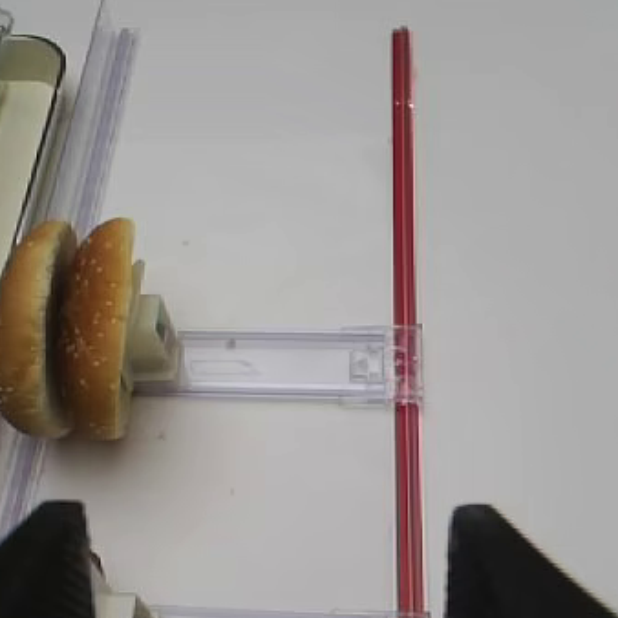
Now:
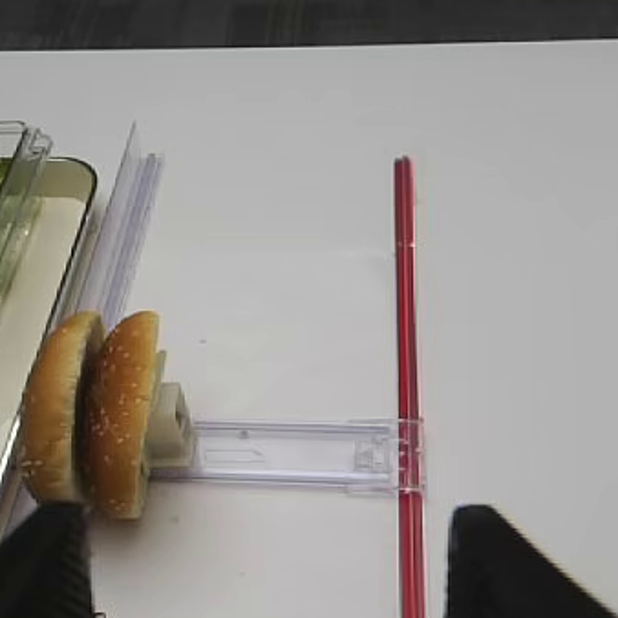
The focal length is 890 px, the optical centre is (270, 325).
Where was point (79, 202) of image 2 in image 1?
[47, 85]
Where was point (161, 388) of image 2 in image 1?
[140, 301]
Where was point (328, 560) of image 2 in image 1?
[321, 476]
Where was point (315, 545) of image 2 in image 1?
[307, 461]
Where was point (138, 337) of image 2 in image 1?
[111, 249]
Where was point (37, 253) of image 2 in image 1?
[4, 145]
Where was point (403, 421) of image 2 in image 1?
[399, 327]
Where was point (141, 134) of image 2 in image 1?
[112, 7]
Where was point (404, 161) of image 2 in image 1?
[403, 33]
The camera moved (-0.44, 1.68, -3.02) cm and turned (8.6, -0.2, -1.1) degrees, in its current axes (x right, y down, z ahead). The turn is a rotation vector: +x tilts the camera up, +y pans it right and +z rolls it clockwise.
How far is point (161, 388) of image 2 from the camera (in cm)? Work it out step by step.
Same point in image 1: (140, 301)
Lens distortion: small
Without the rotation = (140, 301) rotated by (-8.6, 0.2, 1.1) degrees = (141, 433)
Shift in y = 433 - 388 = 45 px
Pixels from centre = 433 - 325 = 108 px
Depth = (focal length * move down - pixels from centre * move ahead) / shift = (890 * 1.68 - 108 * (-3.02)) / 45 = (1495.2 - (-326.16)) / 45 = 1821.36 / 45 = 40.5 cm
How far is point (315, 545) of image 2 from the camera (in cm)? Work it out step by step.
Same point in image 1: (307, 461)
Lens distortion: small
Without the rotation = (307, 461) rotated by (-8.6, 0.2, 1.1) degrees = (307, 603)
Shift in y = 603 - 545 = 58 px
Pixels from centre = 603 - 325 = 278 px
Depth = (focal length * move down - pixels from centre * move ahead) / shift = (890 * 1.68 - 278 * (-3.02)) / 58 = (1495.2 - (-839.56)) / 58 = 2334.76 / 58 = 40.3 cm
